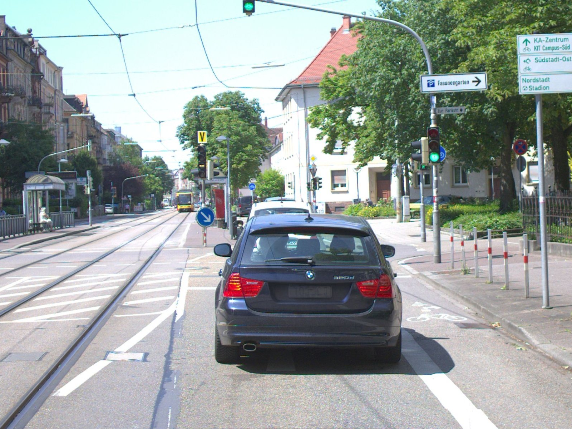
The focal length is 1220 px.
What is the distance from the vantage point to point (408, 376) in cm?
1109

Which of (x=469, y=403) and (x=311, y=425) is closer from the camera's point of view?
(x=311, y=425)

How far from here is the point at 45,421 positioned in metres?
8.47

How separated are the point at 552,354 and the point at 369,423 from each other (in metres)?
4.66

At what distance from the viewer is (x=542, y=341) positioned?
527 inches

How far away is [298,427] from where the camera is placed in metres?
8.45

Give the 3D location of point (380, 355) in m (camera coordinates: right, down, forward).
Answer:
(0.83, 1.23, 10.73)

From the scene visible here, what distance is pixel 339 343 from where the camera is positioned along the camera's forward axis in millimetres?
10441

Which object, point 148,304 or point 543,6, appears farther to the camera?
point 543,6

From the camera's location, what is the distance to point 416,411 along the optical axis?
9235mm

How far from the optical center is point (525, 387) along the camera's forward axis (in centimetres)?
1048

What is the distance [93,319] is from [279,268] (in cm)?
579

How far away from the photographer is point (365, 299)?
1061 centimetres

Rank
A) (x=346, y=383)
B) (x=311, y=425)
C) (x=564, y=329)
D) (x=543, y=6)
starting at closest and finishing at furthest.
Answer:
(x=311, y=425) < (x=346, y=383) < (x=564, y=329) < (x=543, y=6)

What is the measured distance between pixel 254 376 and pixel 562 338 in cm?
423

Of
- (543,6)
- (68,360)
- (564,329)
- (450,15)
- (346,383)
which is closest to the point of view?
(346,383)

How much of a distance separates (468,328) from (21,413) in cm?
769

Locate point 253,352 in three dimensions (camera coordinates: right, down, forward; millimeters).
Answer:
(-281, 1185, 10617)

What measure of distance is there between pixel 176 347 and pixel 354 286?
3.24m

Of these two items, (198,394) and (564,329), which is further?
(564,329)

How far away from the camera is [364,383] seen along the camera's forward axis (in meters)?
10.5

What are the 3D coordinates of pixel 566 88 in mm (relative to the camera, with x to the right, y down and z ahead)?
(3573, -1599, 15565)

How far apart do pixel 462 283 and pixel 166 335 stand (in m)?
8.48
